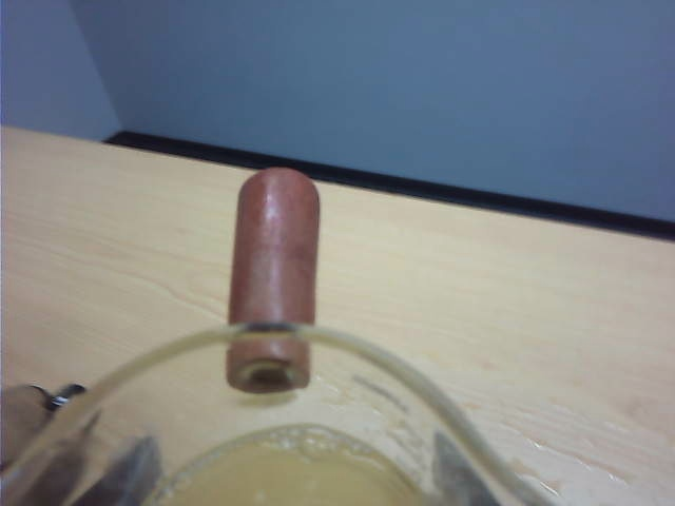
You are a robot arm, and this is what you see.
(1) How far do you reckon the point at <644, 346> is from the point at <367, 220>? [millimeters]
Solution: roughly 264 millimeters
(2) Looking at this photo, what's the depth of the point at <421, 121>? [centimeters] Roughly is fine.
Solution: roughly 163 centimeters
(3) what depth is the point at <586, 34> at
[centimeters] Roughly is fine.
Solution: roughly 123 centimeters
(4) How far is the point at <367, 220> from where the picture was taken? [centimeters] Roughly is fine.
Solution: roughly 50 centimeters
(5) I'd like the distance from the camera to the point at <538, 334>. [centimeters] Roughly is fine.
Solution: roughly 37 centimeters
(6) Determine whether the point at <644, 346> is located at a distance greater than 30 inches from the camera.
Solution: no
